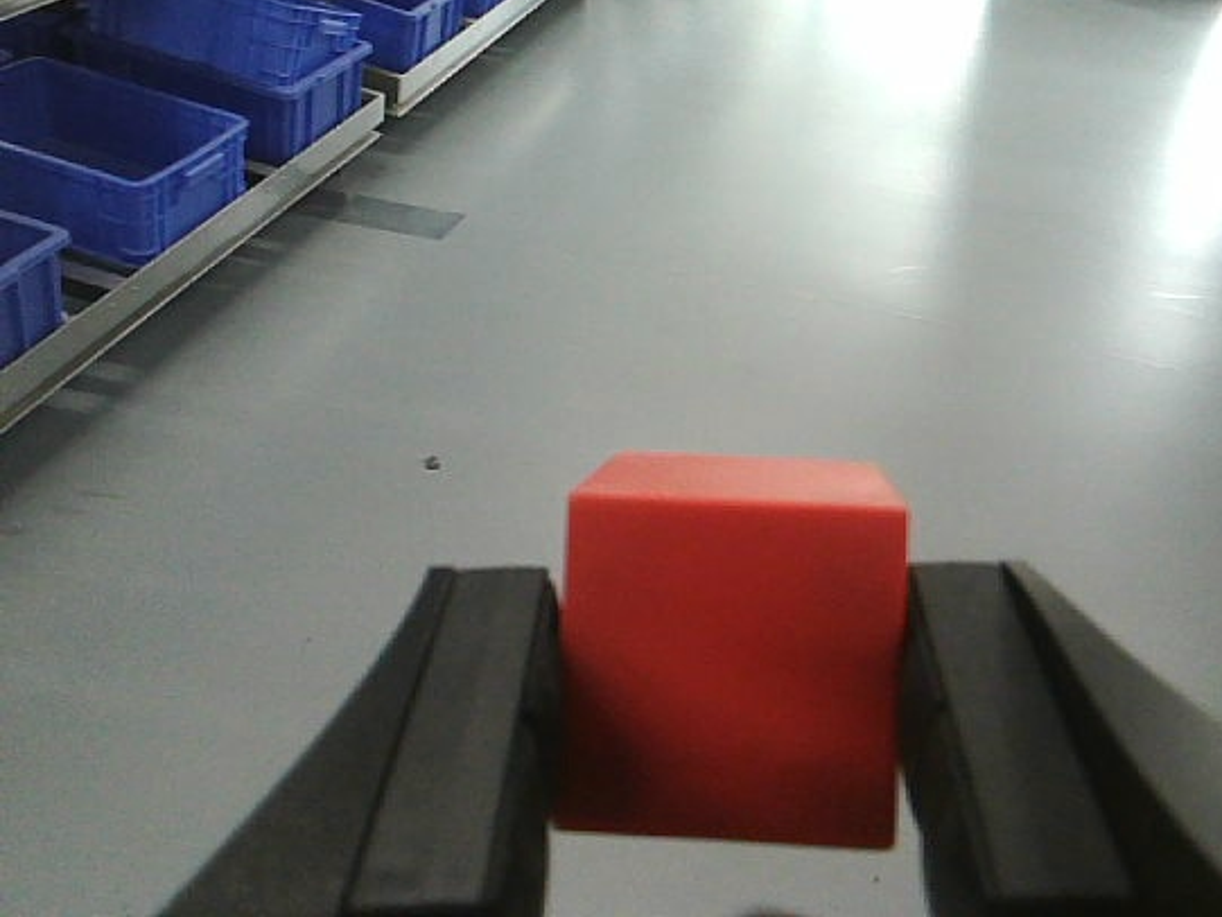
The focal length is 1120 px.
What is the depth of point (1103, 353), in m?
2.14
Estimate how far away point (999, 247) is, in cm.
248.1
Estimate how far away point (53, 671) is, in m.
1.40
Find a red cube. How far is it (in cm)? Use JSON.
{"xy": [735, 606], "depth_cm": 10.6}
